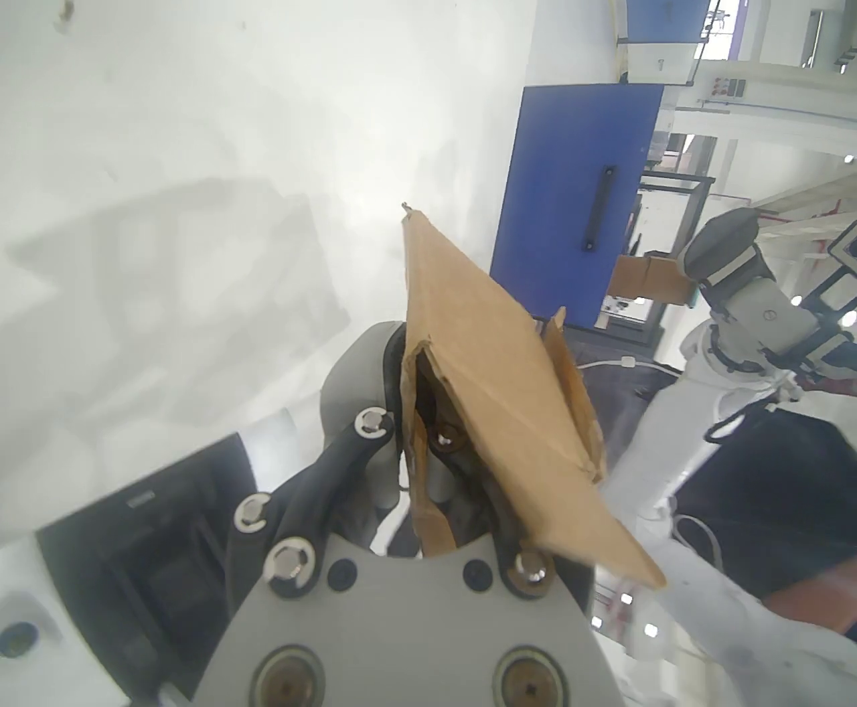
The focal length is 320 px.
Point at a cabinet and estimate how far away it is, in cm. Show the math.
Pixel: (554, 201)
Edge pixels: (541, 316), (595, 84)
Size in the image = sqrt((595 - 541)**2 + (316 - 84)**2) = 238 px
Actual size ~ 40.0 cm
Depth = focal length * actual size / size in the image = 320 * 40.0 / 238 = 53.8 cm
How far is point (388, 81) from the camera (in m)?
0.24
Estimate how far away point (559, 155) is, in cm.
55.4
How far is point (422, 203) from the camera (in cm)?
33.1
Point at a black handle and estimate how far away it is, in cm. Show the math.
Pixel: (598, 206)
Edge pixels: (587, 251), (611, 165)
Size in the image = sqrt((611 - 587)**2 + (251 - 165)**2) = 89 px
Actual size ~ 14.1 cm
Depth = focal length * actual size / size in the image = 320 * 14.1 / 89 = 50.7 cm
